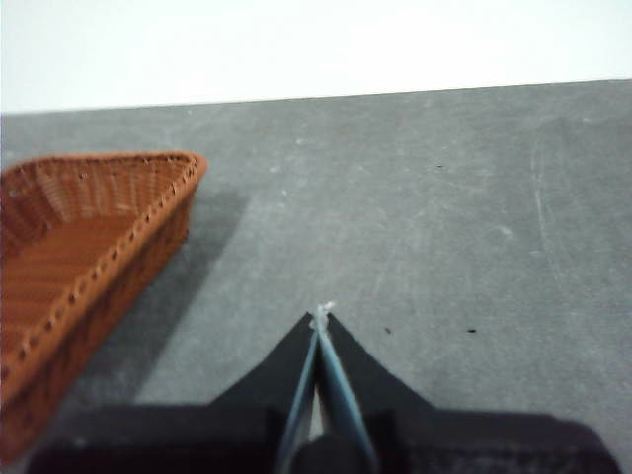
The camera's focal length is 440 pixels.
end effector lateral offset to the brown wicker basket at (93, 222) ... 22 cm to the left
approach-axis distance from the jaw tips to the brown wicker basket ... 29 cm
